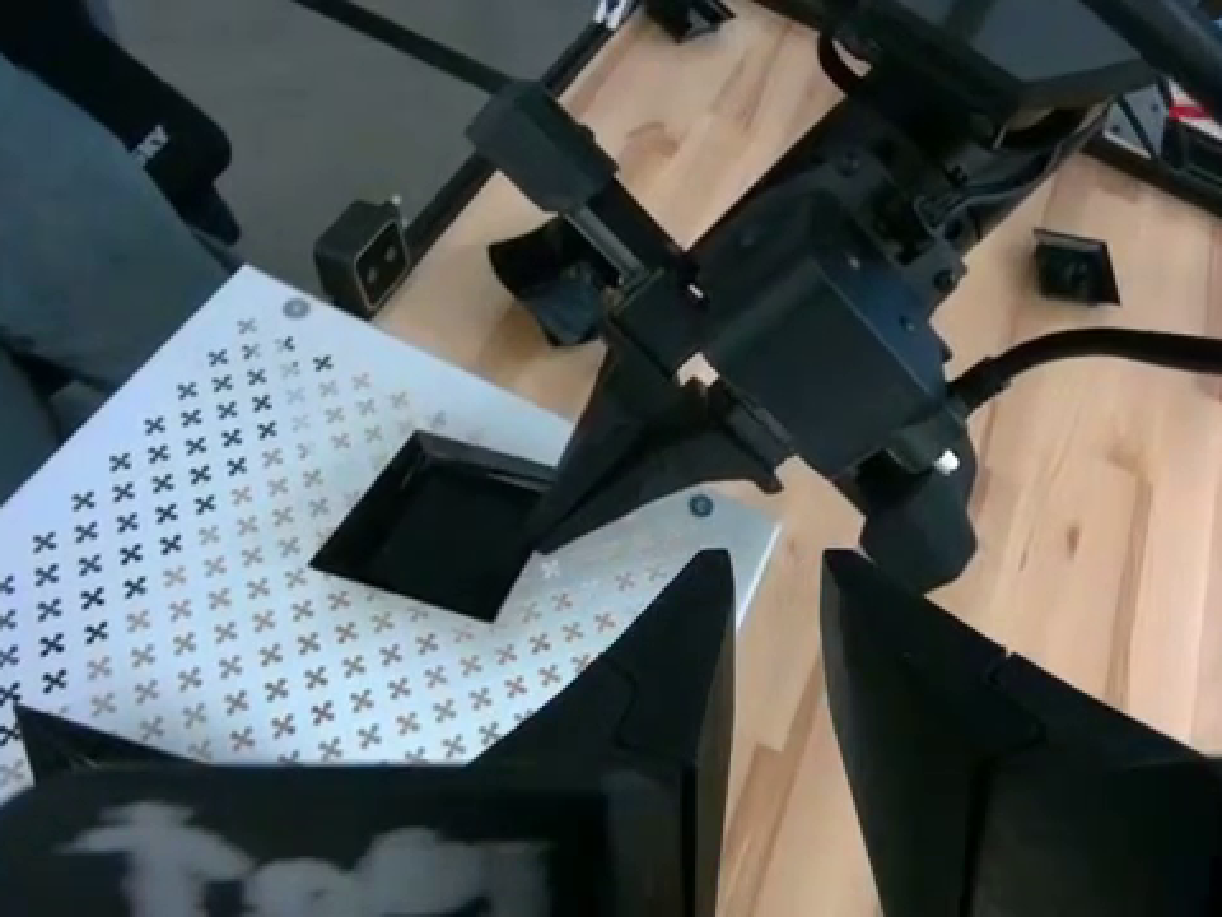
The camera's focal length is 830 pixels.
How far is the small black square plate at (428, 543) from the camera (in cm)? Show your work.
Actual size: about 5.4 cm
Edges: (409, 595), (457, 442)
Size in pixels = sqrt((457 - 409)^2 + (595 - 442)^2) = 160 px
Distance = focal length * actual size / size in pixels = 830 * 5.4 / 160 = 28.0 cm
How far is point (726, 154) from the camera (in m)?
0.620
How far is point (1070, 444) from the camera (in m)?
0.556
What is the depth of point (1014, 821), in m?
0.055
